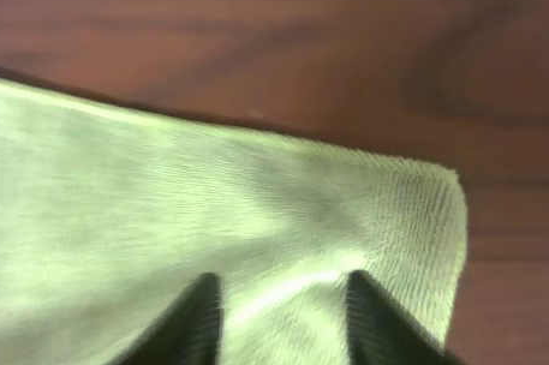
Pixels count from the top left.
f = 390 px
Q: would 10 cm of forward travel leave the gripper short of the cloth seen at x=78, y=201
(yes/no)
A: no
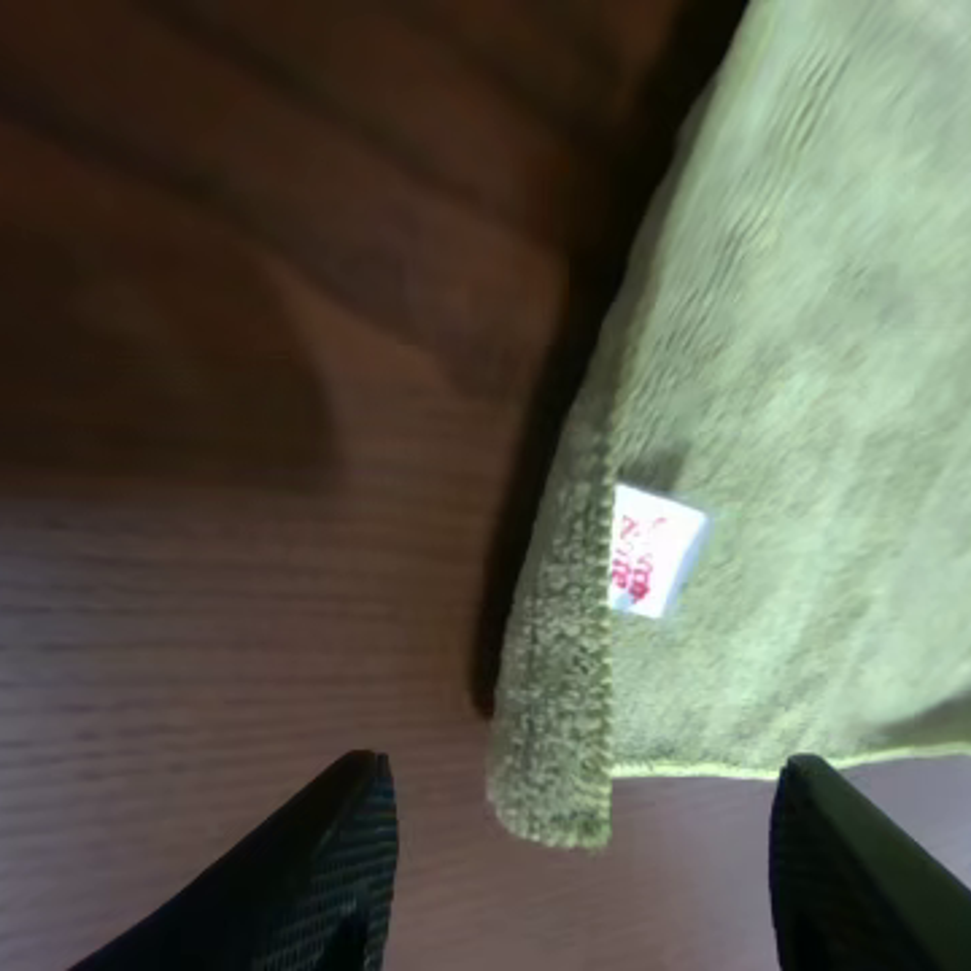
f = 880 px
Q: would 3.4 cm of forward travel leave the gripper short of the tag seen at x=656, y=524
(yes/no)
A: yes
